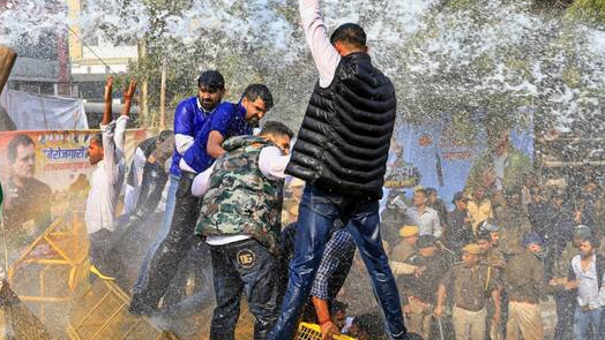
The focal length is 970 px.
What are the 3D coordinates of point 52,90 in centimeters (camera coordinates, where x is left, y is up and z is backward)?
(704, 224, -2739)

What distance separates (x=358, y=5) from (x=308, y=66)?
39.6 inches

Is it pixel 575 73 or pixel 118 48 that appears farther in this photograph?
pixel 118 48

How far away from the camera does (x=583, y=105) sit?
446 inches

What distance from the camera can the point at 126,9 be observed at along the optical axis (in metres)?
14.6

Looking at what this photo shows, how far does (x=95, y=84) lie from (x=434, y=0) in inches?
835

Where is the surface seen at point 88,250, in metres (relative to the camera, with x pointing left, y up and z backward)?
(2.01, -0.76, -9.13)

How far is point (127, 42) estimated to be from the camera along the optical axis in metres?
14.7

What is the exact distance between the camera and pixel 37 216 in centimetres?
1098

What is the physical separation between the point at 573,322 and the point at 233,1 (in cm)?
668

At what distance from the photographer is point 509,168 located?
10.9 metres

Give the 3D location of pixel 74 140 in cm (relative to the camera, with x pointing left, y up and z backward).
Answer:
(277, 36, -1182)

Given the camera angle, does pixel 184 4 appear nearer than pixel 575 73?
No

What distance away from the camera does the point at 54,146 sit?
11.6m

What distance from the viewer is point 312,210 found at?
5.22 m

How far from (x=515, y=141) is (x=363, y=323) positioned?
5267mm

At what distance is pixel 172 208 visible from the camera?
278 inches

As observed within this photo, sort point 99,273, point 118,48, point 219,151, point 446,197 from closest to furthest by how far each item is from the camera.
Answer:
point 219,151 < point 99,273 < point 446,197 < point 118,48

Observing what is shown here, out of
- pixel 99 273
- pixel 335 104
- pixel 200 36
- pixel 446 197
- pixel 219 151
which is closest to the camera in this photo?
pixel 335 104

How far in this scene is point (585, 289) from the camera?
350 inches

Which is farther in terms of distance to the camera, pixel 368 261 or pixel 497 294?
pixel 497 294

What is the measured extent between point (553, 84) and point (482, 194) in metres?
2.32

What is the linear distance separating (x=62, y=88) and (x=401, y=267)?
76.5ft
